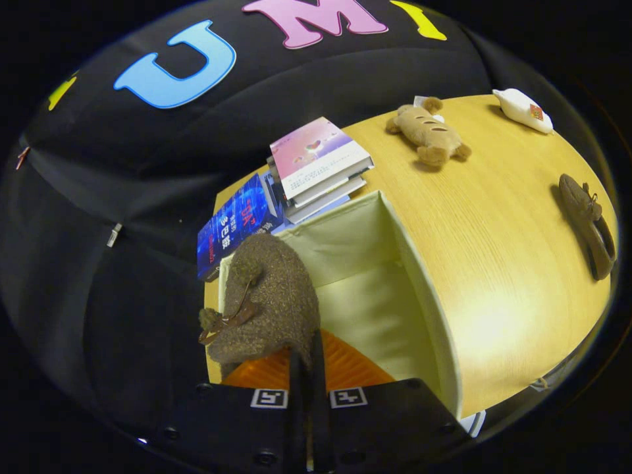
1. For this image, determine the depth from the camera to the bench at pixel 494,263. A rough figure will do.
Roughly 0.24 meters.
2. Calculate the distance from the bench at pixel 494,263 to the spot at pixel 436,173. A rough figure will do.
Roughly 0.23 meters.
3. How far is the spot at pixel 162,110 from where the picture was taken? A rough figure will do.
Roughly 0.39 meters.
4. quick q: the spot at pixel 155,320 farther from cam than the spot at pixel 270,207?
Yes.
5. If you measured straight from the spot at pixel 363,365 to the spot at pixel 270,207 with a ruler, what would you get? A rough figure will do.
Roughly 0.37 meters.
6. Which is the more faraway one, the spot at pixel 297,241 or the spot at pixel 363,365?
The spot at pixel 297,241.
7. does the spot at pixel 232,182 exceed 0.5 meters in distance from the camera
Yes.
